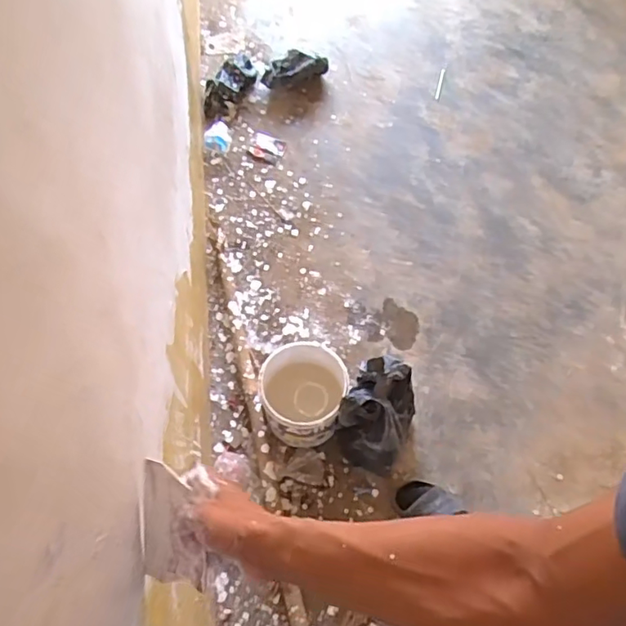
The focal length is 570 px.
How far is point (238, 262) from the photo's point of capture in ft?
4.831

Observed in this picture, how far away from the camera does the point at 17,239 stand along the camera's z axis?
385 mm

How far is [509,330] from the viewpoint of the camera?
1.422m

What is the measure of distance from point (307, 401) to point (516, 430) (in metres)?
0.489

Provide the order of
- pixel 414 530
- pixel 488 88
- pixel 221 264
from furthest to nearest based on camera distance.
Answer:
pixel 488 88, pixel 221 264, pixel 414 530

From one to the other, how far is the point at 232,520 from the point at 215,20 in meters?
1.687

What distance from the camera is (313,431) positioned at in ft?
3.947

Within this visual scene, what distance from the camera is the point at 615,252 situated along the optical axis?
1.523 metres

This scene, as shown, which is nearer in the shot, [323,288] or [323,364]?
[323,364]

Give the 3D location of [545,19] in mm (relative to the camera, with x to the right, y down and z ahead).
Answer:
(782, -989, 1931)

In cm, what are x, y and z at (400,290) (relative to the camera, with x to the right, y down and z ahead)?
(22.4, -5.7, 146.2)

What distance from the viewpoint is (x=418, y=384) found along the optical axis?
1352 mm

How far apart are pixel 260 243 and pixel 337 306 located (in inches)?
10.46

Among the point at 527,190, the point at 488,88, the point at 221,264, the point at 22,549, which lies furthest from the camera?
the point at 488,88

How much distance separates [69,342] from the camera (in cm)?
46.6

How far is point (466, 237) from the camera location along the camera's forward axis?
1522 millimetres

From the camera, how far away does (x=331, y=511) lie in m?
1.229

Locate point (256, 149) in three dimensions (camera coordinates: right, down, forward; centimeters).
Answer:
(-15.9, -45.7, 161.0)

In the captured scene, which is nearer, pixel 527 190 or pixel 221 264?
pixel 221 264

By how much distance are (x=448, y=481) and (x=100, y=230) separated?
0.977m

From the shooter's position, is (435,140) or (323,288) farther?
(435,140)

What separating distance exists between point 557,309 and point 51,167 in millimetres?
1291

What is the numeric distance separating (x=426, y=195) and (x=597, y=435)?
741 mm
